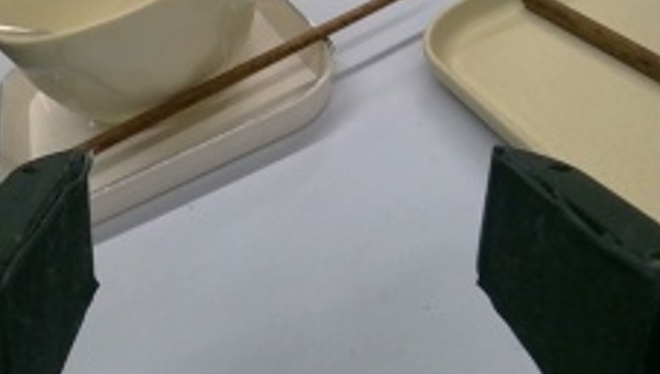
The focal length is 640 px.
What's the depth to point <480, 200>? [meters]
0.209
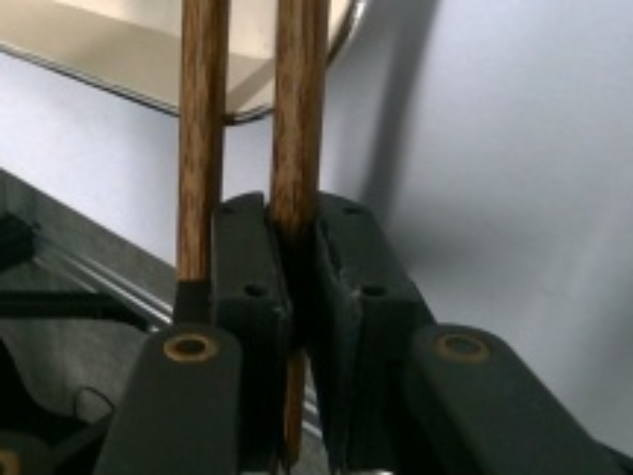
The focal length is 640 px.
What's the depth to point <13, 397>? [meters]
1.410
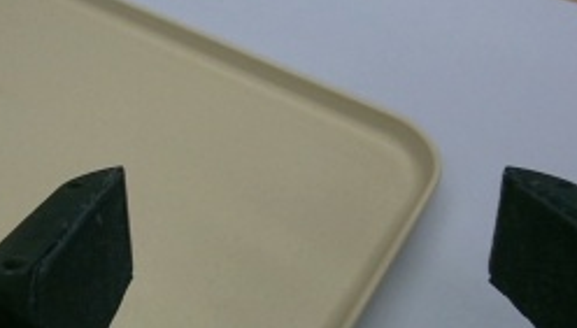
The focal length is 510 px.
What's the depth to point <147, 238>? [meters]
0.190
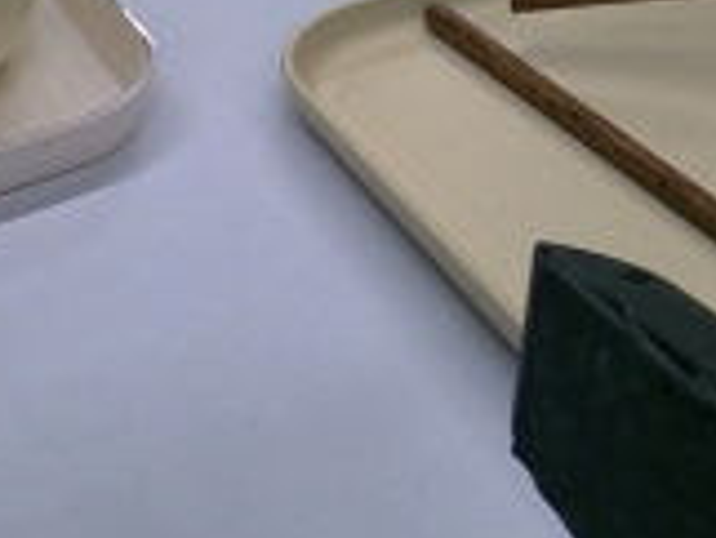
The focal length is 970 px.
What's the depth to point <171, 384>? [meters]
0.193
